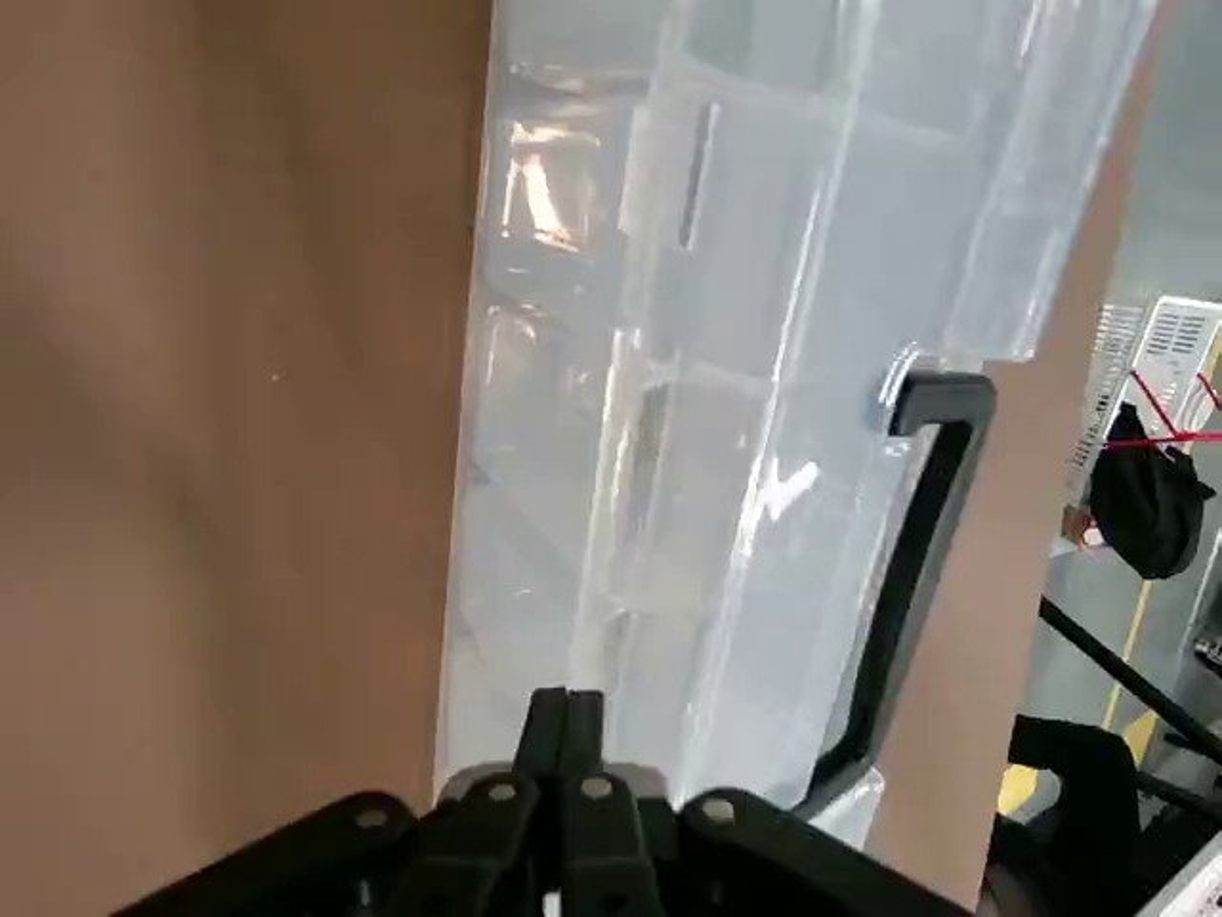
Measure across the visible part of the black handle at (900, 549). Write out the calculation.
Actual span: about 13.0 cm
Edge pixels: (819, 811), (955, 374)
Apparent span = sqrt((955 - 819)^2 + (811 - 374)^2) = 458 px
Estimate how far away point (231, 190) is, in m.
0.183
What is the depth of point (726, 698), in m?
0.188
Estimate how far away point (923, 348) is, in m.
0.187
